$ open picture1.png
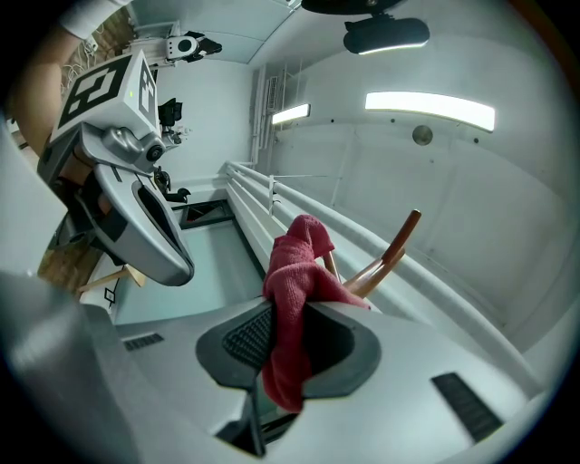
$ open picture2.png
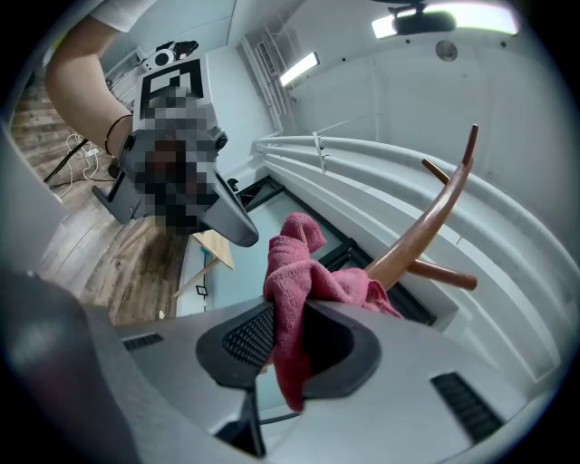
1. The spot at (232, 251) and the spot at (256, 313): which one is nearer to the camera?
the spot at (256, 313)
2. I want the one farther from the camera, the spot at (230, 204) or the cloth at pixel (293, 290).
the spot at (230, 204)
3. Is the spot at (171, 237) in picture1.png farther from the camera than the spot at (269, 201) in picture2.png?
no
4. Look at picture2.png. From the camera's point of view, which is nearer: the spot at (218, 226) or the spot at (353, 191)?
the spot at (218, 226)
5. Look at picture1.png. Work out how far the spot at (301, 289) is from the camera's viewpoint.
around 93 mm
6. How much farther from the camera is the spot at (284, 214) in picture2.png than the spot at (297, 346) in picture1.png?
1782 mm
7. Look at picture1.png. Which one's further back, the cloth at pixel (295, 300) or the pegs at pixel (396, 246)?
the pegs
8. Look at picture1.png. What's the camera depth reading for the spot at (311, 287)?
around 96 mm
